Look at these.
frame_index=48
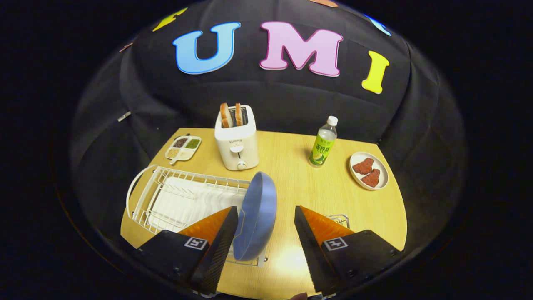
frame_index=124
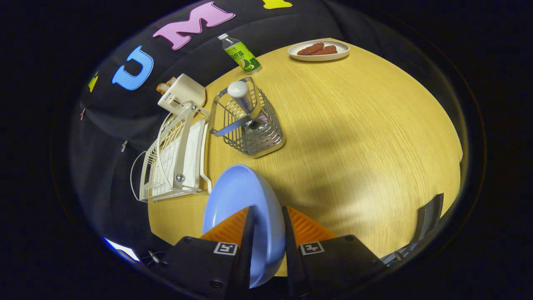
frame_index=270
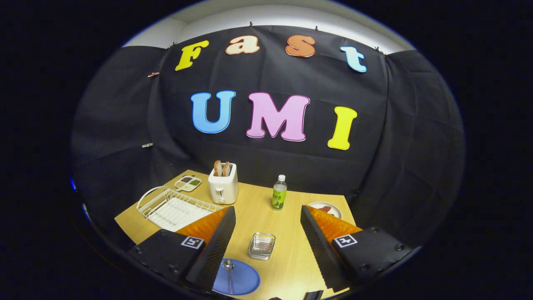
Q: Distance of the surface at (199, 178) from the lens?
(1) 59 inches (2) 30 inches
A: 2
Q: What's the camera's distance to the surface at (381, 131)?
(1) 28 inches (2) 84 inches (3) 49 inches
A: 1
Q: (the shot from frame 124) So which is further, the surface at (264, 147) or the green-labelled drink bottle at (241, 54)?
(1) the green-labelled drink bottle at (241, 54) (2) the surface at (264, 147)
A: 1
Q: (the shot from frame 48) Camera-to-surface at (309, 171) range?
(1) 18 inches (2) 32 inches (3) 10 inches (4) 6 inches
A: 1
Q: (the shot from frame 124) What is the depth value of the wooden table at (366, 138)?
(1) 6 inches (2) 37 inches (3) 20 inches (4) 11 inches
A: 1
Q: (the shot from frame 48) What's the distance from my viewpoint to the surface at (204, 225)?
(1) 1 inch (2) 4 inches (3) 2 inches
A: 2
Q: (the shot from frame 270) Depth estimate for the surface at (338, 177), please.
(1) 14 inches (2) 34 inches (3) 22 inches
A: 2
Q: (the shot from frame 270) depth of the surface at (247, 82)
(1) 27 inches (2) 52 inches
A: 1
